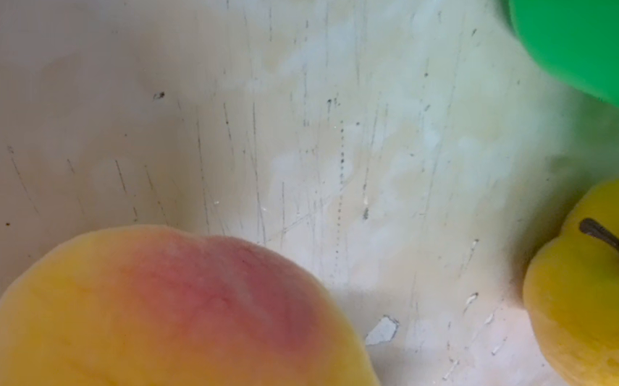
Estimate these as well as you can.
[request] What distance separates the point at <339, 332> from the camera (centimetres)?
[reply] 8.3 centimetres
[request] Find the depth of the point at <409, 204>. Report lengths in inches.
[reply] 6.5 inches
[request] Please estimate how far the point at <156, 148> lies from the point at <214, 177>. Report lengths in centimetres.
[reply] 1.8 centimetres
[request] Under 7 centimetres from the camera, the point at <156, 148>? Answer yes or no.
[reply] No
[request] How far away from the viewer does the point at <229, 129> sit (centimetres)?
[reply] 12.2 centimetres
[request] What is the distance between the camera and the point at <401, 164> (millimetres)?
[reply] 158 millimetres
